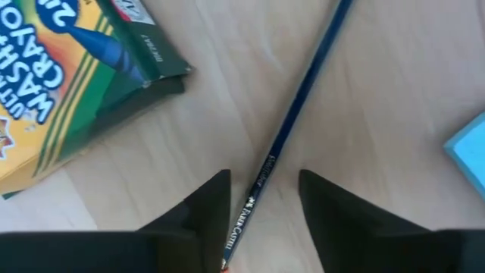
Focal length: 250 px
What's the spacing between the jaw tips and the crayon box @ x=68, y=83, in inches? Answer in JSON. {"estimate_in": 3.3}
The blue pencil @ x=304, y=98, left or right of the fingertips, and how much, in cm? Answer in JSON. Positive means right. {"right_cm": 1.4}
